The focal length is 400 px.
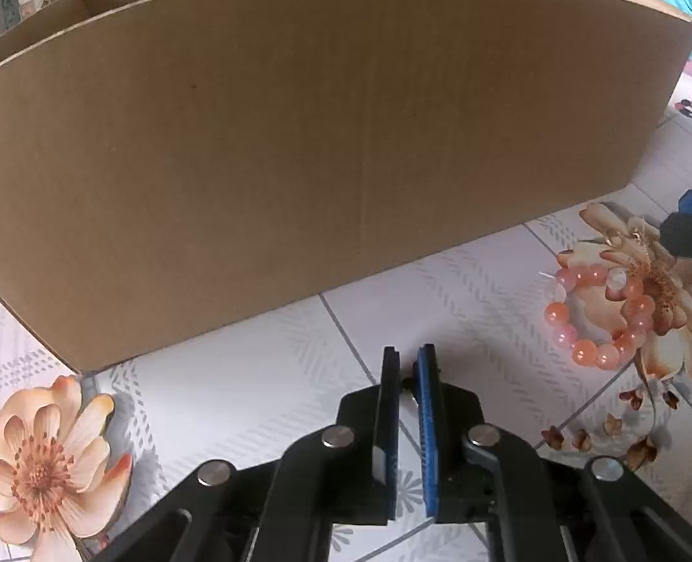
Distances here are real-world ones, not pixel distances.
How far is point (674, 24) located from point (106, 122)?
199mm

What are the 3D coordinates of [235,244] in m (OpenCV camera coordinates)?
(-0.033, -0.010, 0.113)

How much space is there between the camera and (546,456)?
107 millimetres

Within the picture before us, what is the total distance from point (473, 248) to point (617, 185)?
108mm

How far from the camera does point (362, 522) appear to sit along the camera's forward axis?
6.9cm

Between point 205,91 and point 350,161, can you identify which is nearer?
point 205,91

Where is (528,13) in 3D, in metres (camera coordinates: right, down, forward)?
(0.047, -0.072, 0.080)

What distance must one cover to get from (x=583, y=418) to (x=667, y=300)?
0.268 feet

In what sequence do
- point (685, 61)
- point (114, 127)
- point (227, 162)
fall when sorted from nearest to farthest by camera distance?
1. point (114, 127)
2. point (227, 162)
3. point (685, 61)

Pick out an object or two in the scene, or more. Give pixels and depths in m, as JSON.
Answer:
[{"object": "big open cardboard box", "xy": [285, 141], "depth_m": 0.092}, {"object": "flowered tablecloth", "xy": [249, 397], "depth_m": 0.126}]

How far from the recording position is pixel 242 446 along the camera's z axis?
11.6cm

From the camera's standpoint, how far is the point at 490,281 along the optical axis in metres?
0.15

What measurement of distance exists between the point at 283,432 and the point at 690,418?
15.4 centimetres

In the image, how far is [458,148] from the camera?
0.12 meters

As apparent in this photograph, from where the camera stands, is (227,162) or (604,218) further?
(604,218)

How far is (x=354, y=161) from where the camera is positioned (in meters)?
0.10

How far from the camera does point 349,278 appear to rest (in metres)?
0.15

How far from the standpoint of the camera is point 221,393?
0.417ft
